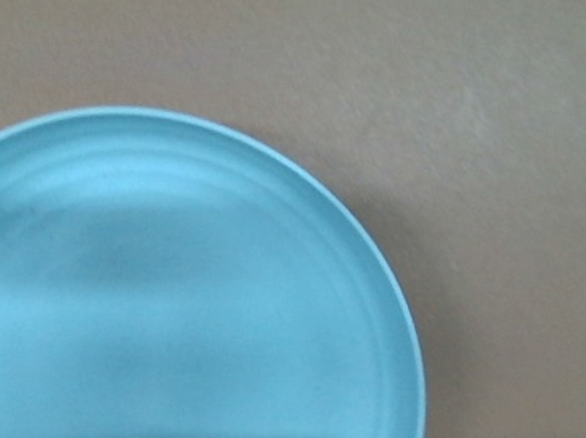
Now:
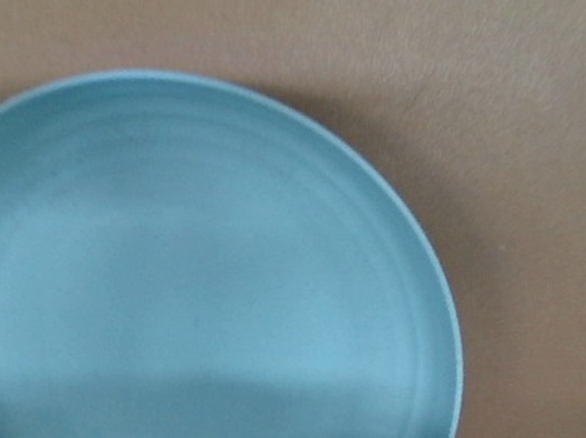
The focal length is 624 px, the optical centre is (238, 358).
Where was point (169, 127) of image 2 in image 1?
[139, 163]
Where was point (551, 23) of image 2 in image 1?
[481, 63]
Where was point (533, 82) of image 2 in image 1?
[470, 115]
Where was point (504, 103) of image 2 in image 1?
[446, 134]
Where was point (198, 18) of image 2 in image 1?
[165, 66]
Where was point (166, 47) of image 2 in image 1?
[136, 92]
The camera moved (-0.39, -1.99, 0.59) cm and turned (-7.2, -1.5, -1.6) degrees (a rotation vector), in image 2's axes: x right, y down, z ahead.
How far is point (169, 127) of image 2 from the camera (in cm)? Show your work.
Match in image 1: (139, 163)
Lens distortion: small
Corrected for the turn = (139, 163) rotated by (7.2, 1.5, 1.6) degrees = (158, 71)
Parallax in y = 71 - 127 = -56 px
Pixels from centre = 71 - 358 = -287 px
Depth = (focal length · move down - pixels from centre · move ahead) / parallax = (624 · (-1.99) - (-287) · 0.59) / (-56) = (-1241.76 - (-169.33)) / (-56) = -1072.43 / (-56) = 19.2 cm
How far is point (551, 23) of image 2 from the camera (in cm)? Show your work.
Match in image 1: (481, 63)
Lens distortion: small
Corrected for the turn = (481, 63) rotated by (7.2, 1.5, 1.6) degrees = (528, -36)
Parallax in y = -36 - 23 = -59 px
Pixels from centre = -36 - 358 = -394 px
Depth = (focal length · move down - pixels from centre · move ahead) / parallax = (624 · (-1.99) - (-394) · 0.59) / (-59) = (-1241.76 - (-232.46)) / (-59) = -1009.3 / (-59) = 17.1 cm
